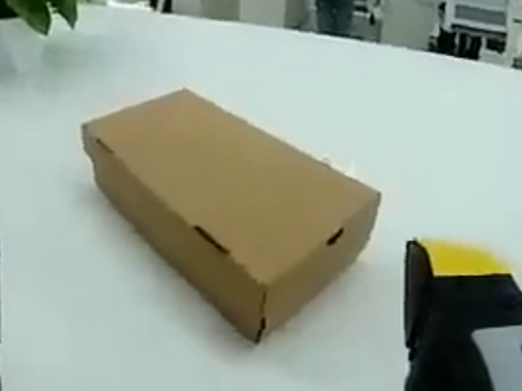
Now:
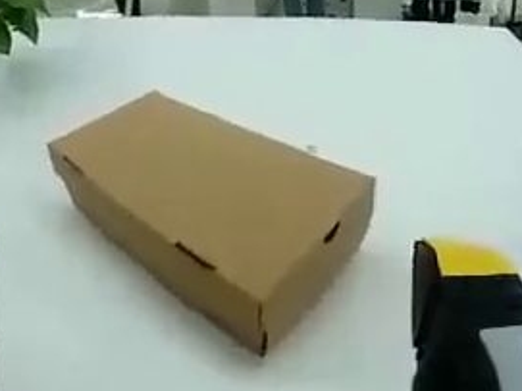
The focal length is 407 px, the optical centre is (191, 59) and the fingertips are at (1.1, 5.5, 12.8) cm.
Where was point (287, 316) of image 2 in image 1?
[286, 309]
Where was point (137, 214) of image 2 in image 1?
[161, 197]
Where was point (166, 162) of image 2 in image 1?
[193, 155]
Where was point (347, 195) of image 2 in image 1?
[353, 206]
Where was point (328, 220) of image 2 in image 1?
[333, 225]
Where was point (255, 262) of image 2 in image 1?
[265, 252]
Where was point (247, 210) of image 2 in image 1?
[262, 207]
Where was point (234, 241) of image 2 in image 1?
[248, 231]
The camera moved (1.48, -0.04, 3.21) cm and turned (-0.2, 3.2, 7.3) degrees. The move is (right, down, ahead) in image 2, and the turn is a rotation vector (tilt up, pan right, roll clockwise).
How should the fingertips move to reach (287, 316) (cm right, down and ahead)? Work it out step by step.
In image 1: (286, 309)
Lens distortion: too large to triangulate
Depth by eye ≈ 25.1 cm
Right of the camera ≈ 7.2 cm
Down from the camera ≈ 19.1 cm
Offset = (right, down, depth) - fingertips = (7.2, 19.1, 25.1) - (1.1, 5.5, 12.8) = (6.1, 13.6, 12.3) cm
Would closing now pinch that exact spot? no
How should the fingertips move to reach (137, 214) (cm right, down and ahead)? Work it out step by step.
In image 1: (161, 197)
Lens distortion: too large to triangulate
Depth by eye ≈ 30.1 cm
Right of the camera ≈ -4.2 cm
Down from the camera ≈ 12.2 cm
Offset = (right, down, depth) - fingertips = (-4.2, 12.2, 30.1) - (1.1, 5.5, 12.8) = (-5.3, 6.7, 17.3) cm
Would closing now pinch that exact spot? no
